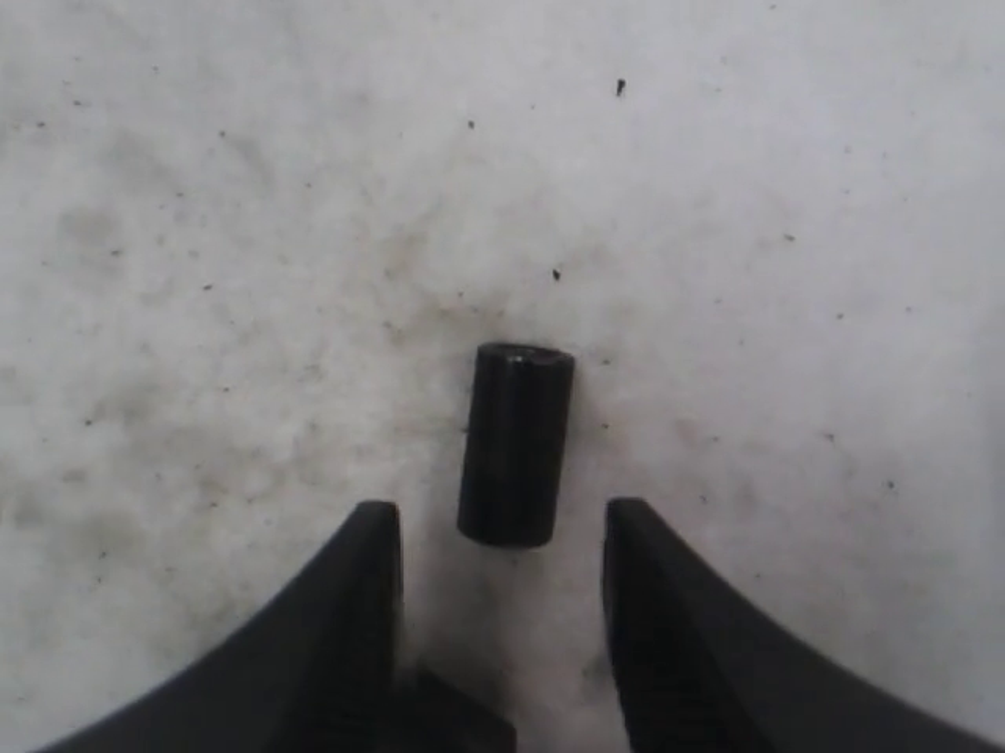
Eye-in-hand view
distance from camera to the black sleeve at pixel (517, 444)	132 mm
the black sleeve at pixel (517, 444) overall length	35 mm
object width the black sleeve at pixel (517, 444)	17 mm
